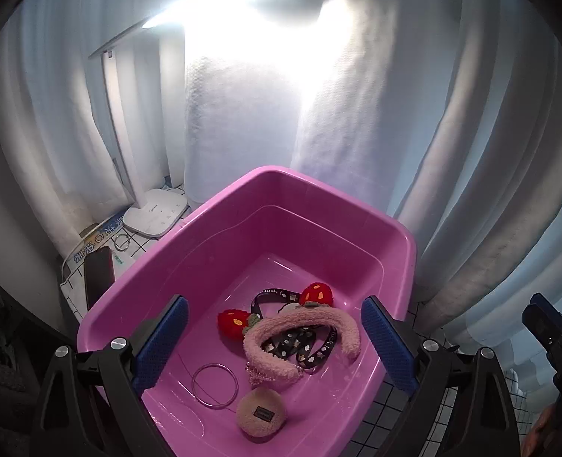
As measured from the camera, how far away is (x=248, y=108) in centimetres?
33.0

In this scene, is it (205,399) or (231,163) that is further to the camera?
(231,163)

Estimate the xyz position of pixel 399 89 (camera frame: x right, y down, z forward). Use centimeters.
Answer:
(12.6, -14.8, 18.5)

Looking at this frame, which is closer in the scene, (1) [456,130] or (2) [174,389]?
(1) [456,130]

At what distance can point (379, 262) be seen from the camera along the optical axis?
314 millimetres

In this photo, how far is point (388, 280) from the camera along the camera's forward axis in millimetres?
268

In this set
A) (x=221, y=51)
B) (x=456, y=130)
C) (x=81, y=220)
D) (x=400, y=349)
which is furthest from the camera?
(x=81, y=220)

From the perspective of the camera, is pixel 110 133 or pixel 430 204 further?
pixel 110 133

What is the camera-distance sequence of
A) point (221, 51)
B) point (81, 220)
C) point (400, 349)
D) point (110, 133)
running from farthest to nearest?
1. point (81, 220)
2. point (110, 133)
3. point (221, 51)
4. point (400, 349)

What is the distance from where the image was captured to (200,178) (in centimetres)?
38.9

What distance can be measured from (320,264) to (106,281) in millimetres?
430

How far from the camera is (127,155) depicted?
1.244ft

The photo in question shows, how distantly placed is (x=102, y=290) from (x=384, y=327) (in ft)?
1.583

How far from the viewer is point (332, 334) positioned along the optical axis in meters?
0.343

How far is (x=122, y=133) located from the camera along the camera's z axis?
343 millimetres

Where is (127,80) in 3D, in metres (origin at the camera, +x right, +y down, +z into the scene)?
(-0.307, -0.301, 0.309)

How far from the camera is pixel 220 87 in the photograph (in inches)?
11.03

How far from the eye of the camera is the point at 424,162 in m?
0.226

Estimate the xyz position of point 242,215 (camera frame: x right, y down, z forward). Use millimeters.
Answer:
(-57, -20, 334)

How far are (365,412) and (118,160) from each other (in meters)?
0.573

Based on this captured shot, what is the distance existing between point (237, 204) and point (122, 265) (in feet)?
1.010

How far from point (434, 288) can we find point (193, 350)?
17.13 inches

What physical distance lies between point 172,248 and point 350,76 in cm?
27.7
